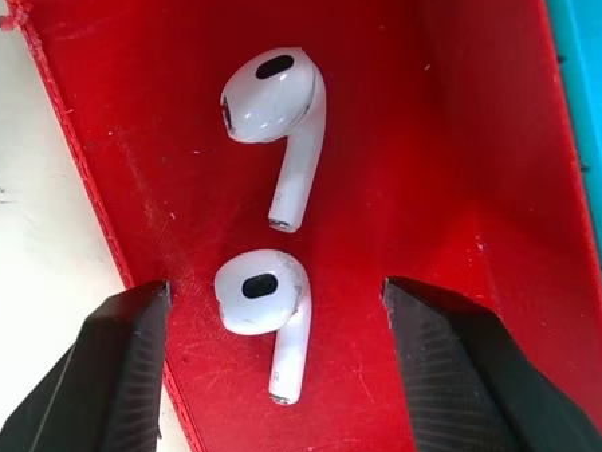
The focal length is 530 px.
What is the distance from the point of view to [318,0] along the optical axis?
11.6 centimetres

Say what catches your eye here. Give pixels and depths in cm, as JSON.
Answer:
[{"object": "red tray", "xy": [394, 93], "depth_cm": 12.2}]

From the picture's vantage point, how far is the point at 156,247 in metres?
0.117

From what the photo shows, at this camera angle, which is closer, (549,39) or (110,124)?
(549,39)

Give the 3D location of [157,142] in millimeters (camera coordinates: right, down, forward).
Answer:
(-32, -18, 114)

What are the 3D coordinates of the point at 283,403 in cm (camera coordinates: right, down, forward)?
(-0.4, 4.3, 12.5)

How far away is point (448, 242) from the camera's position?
0.423ft

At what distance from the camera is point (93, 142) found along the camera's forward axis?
0.113 m

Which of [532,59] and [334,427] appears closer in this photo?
[532,59]

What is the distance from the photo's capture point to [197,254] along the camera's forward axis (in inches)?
4.63

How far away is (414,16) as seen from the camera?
122mm

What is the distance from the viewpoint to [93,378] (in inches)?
2.61

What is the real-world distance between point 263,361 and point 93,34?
82 millimetres

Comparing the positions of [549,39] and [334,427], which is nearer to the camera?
[549,39]

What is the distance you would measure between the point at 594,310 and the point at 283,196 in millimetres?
61

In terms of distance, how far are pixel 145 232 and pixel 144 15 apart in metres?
0.046

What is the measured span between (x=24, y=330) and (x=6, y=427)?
0.206 ft

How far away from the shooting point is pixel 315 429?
0.131m
